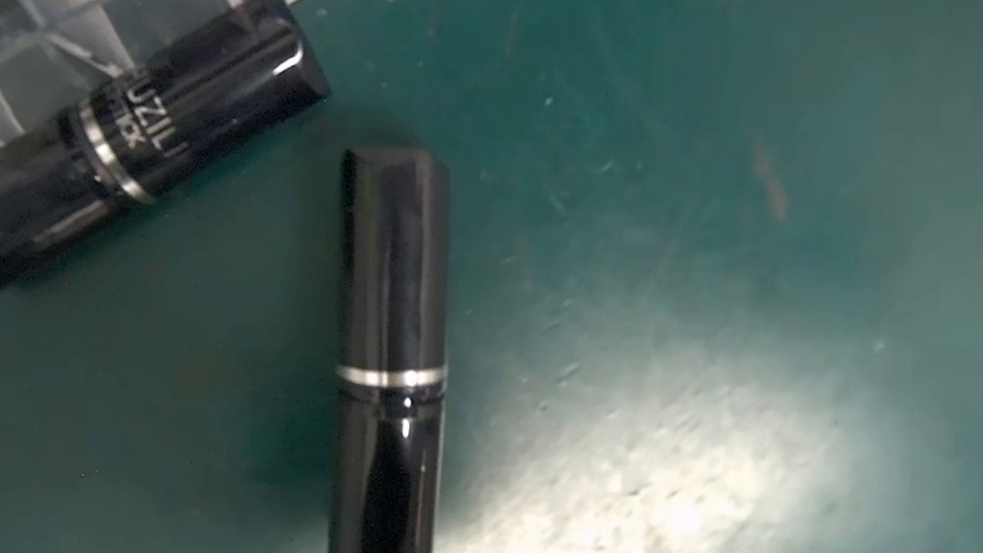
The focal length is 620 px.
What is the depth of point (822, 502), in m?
0.131
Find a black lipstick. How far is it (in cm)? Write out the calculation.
Position in the image: (397, 179)
Endpoints: (337, 375), (446, 379)
Size in pixels = sqrt((446 - 337)^2 + (379 - 375)^2) = 109 px
Actual size ≈ 1.9 cm
Depth = focal length * actual size / size in pixels = 620 * 1.9 / 109 = 10.8 cm
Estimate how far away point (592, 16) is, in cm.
12.3
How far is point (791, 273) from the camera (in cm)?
12.8
